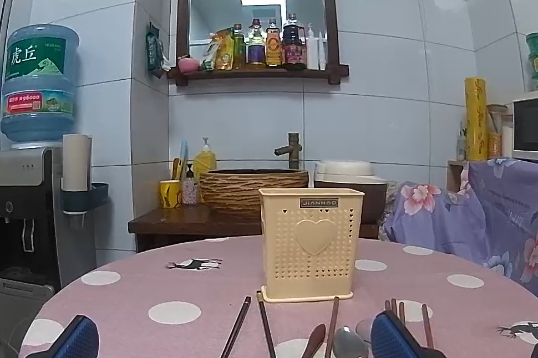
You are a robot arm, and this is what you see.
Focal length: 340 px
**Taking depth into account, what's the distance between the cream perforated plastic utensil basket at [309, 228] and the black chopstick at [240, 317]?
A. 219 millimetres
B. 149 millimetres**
B

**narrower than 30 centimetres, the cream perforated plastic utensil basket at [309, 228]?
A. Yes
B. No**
A

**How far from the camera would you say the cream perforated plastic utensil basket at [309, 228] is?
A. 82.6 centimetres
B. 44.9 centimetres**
B

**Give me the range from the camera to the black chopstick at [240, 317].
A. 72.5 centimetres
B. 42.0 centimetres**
B

